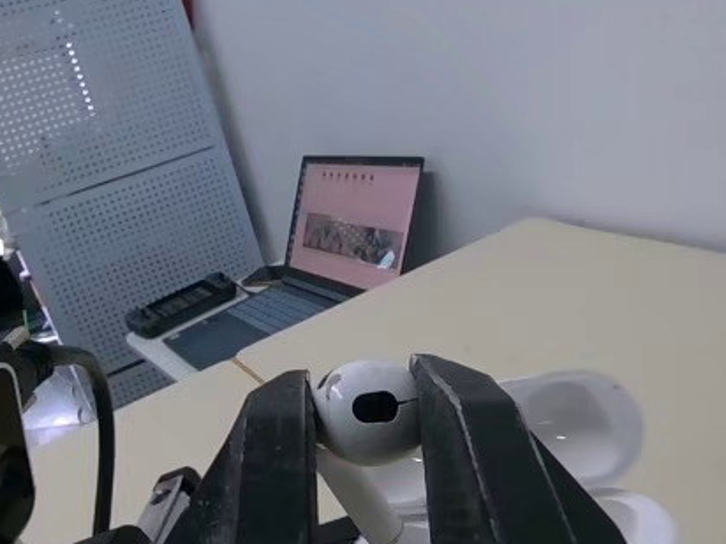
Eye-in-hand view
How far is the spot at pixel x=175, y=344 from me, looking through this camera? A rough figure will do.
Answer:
102 centimetres
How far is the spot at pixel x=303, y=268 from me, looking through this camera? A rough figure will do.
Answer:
114 centimetres
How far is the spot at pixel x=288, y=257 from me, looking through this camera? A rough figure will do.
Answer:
118 centimetres
